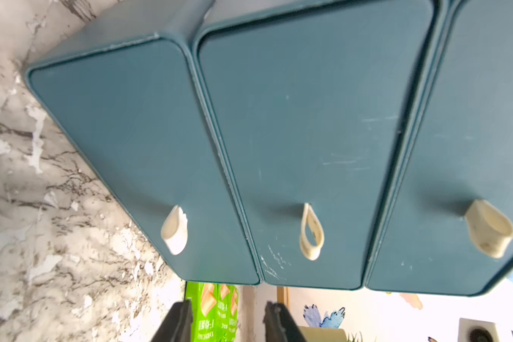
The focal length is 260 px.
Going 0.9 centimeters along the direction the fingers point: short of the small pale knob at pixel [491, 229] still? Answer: yes
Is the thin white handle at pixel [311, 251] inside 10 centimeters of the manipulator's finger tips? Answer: yes
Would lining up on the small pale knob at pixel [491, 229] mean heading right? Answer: yes
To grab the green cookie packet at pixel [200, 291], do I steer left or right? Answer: left
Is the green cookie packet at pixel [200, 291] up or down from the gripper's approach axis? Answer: down
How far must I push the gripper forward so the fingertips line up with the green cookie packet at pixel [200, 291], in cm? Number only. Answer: 10.3
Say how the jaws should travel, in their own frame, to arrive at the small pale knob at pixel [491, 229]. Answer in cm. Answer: right: 10.7 / up: 2.1 / forward: 2.0
